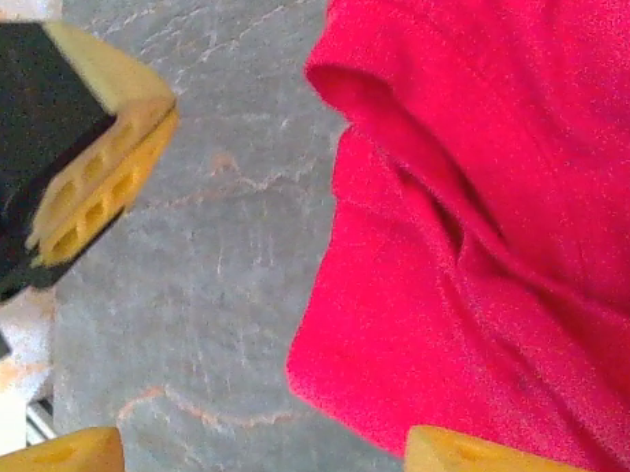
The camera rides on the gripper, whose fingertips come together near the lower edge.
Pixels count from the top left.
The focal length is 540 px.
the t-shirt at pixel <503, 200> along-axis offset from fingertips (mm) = 84
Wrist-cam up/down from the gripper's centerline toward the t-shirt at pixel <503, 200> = up
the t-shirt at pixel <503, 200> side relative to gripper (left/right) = right
